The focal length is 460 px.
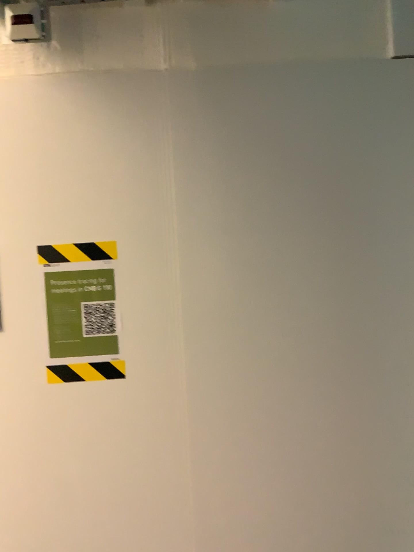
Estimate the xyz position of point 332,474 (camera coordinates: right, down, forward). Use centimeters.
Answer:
(34, 55, 123)

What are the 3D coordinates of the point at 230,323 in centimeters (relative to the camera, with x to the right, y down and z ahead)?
(7, 14, 123)

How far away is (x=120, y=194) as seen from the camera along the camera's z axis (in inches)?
47.9

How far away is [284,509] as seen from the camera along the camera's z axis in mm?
1238

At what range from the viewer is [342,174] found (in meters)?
1.20

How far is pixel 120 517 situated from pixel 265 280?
75 centimetres

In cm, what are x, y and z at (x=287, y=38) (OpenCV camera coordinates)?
(21, -61, 121)

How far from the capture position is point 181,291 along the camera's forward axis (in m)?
1.23

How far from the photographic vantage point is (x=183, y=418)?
1235 mm

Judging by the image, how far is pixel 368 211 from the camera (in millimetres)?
1206

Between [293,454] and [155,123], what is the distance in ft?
3.14

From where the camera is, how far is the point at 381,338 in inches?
47.9

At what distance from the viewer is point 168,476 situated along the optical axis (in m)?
1.24

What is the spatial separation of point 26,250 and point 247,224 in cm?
60

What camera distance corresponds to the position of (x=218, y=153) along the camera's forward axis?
1.21 m

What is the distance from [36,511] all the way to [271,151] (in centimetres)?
116

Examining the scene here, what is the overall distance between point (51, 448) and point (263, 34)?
124 cm

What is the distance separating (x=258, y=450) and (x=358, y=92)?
981 millimetres
